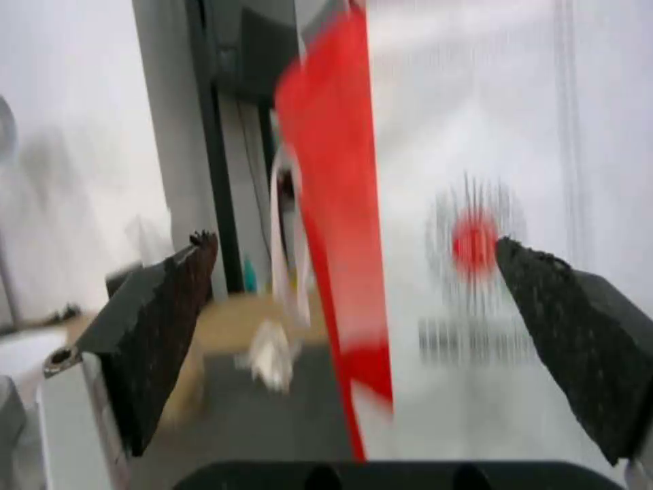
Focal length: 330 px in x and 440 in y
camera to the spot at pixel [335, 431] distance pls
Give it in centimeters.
approximately 38.2 cm
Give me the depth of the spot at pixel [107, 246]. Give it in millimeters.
approximately 911 mm
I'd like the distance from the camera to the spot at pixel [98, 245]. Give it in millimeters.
approximately 913 mm
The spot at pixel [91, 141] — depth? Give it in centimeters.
approximately 86.4 cm
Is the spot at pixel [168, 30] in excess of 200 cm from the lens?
no
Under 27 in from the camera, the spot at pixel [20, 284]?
no
